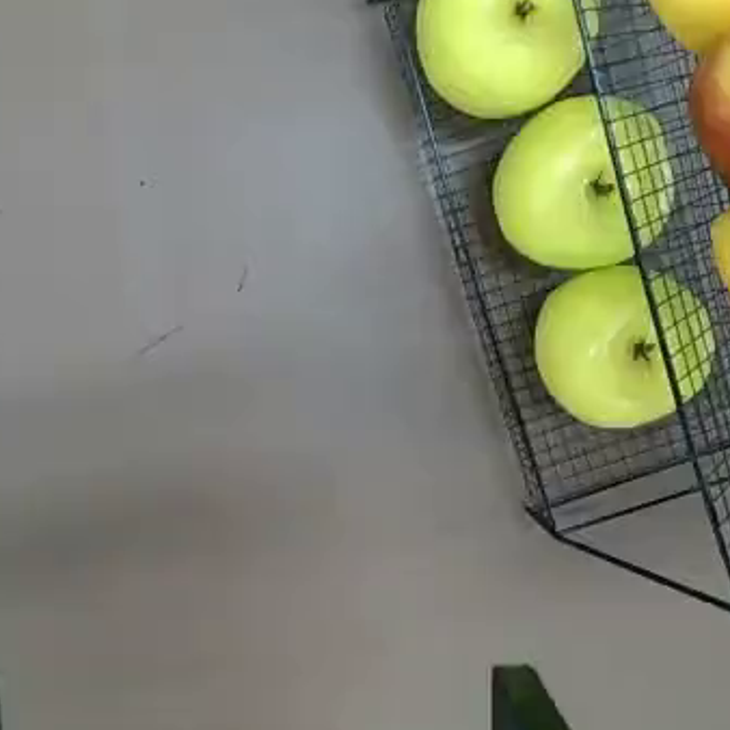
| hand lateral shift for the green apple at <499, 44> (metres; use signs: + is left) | -0.13 |
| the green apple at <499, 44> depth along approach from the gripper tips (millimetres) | 360 |
